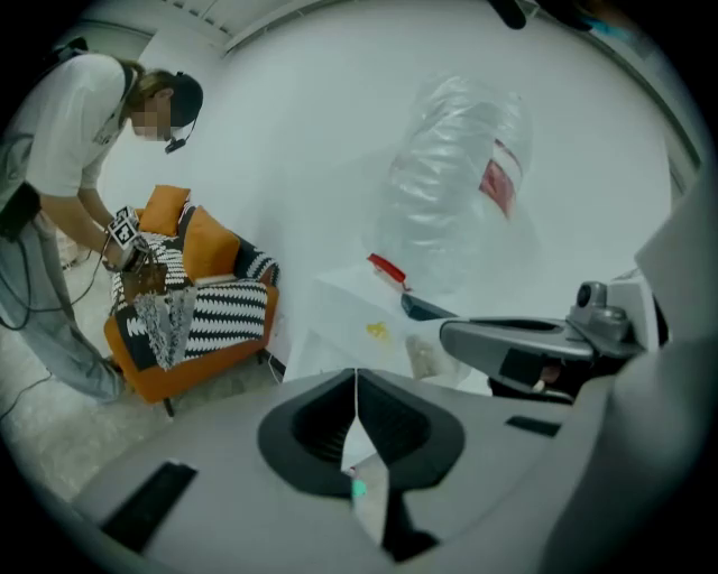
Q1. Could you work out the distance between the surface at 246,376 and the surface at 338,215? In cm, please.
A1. 97.9

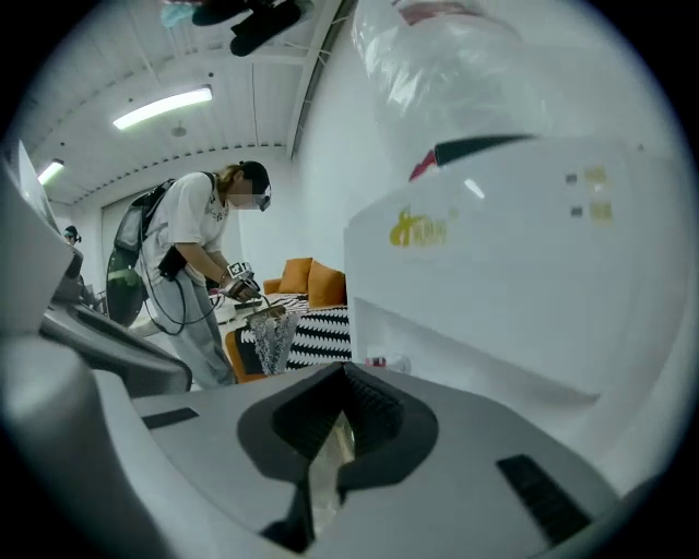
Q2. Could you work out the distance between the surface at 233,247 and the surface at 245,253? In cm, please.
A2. 29.7

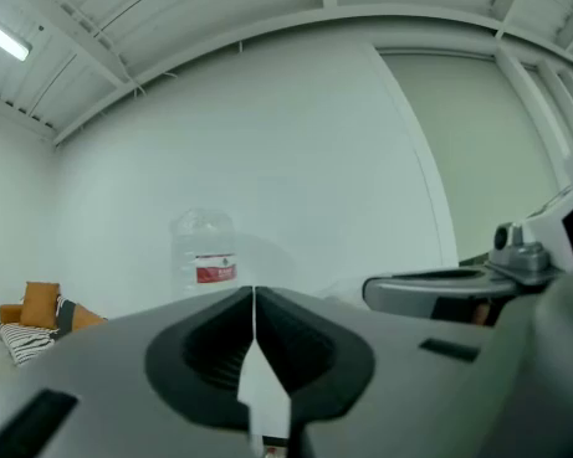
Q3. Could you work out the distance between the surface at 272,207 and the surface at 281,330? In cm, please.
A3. 84.0

